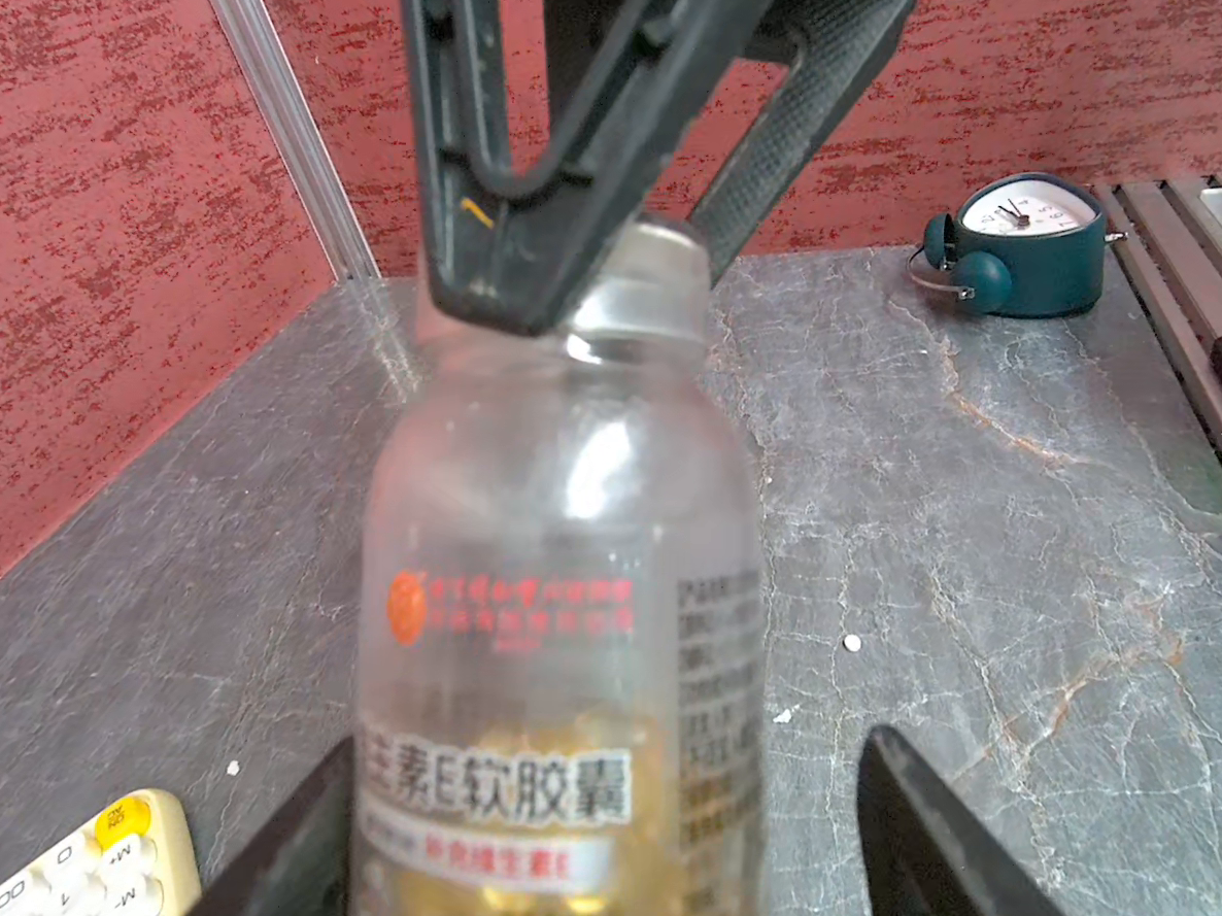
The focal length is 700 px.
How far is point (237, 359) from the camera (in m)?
0.676
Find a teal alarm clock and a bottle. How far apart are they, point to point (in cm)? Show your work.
Teal alarm clock: at (1019, 249), depth ≈ 41.8 cm
Bottle: at (607, 868), depth ≈ 6.7 cm
Gap in the image plane ≈ 26.8 cm
Depth gap = 41.8 − 6.7 = 35.1 cm
Total distance = √(gap in the image plane² + depth gap²) = √(26.8² + 35.1²) = 44.2 cm
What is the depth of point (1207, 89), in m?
0.497
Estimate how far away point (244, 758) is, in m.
0.319
